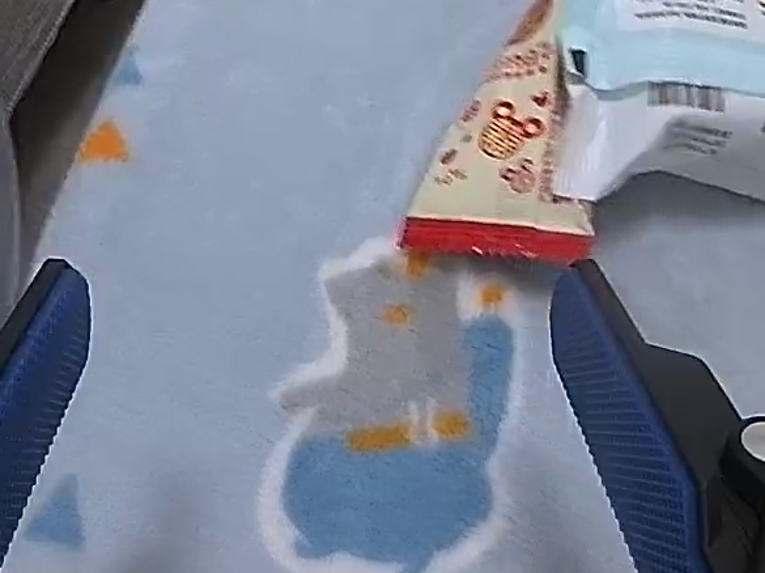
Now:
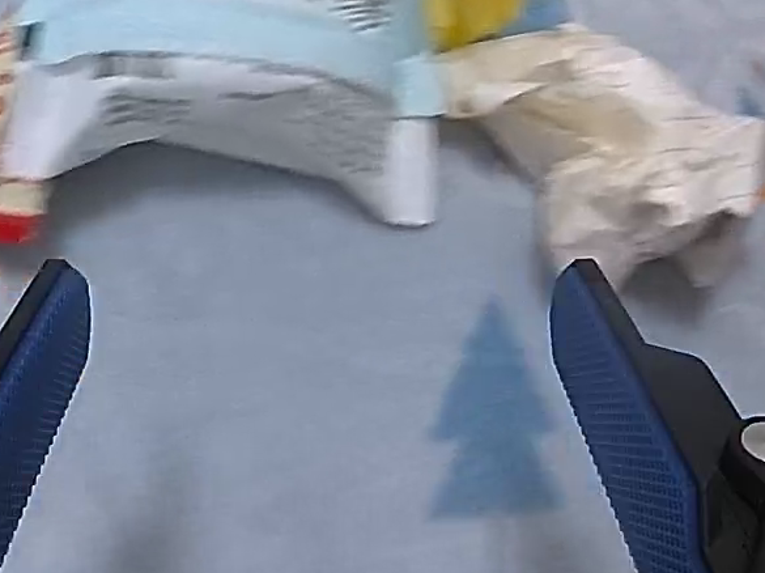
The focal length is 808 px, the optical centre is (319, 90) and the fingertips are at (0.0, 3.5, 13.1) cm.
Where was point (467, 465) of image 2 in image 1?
out of view
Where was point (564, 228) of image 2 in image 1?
out of view
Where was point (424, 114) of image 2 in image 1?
out of view
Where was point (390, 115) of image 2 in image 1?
out of view
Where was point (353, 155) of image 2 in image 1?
out of view
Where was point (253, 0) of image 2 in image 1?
out of view
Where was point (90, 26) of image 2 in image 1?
[638, 57]
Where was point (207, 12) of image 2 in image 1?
[743, 52]
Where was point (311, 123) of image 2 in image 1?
out of view
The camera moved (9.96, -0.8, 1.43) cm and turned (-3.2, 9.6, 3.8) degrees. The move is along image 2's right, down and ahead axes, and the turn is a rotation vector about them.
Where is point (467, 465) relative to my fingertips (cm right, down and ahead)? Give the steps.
Match in image 1: out of view, so can't triangulate
Estimated depth ≈ 16.7 cm
Right of the camera ≈ 3.3 cm
Down from the camera ≈ 8.5 cm
From the fingertips = (right, down, depth) − fingertips = (3.3, 8.5, 16.7) − (0.0, 3.5, 13.1) = (3.3, 5.0, 3.6) cm
Between the fingers? no
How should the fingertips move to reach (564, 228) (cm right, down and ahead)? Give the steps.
Match in image 1: out of view, so can't triangulate
Estimated depth ≈ 18.0 cm
Right of the camera ≈ 5.7 cm
Down from the camera ≈ 3.2 cm
From the fingertips = (right, down, depth) − fingertips = (5.7, 3.2, 18.0) − (0.0, 3.5, 13.1) = (5.7, -0.3, 4.9) cm
Between the fingers? no
